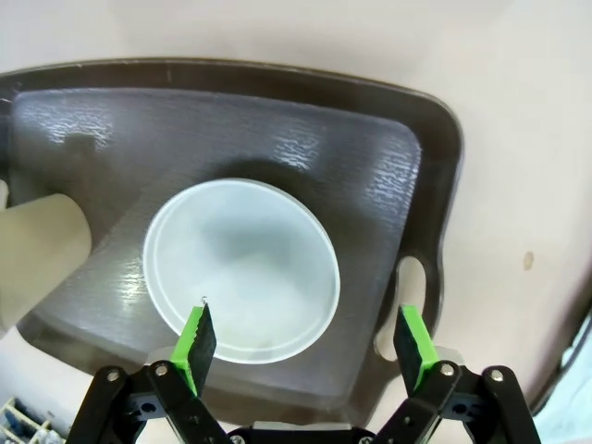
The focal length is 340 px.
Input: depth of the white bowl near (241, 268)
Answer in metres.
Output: 0.231 metres
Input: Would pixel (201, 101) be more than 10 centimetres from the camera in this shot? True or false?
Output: true
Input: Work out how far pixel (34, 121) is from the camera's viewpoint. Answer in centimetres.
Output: 21.8 centimetres
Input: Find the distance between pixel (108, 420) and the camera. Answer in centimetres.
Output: 7.5 centimetres
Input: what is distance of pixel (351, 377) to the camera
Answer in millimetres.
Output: 267 millimetres
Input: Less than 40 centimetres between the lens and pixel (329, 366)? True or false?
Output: true
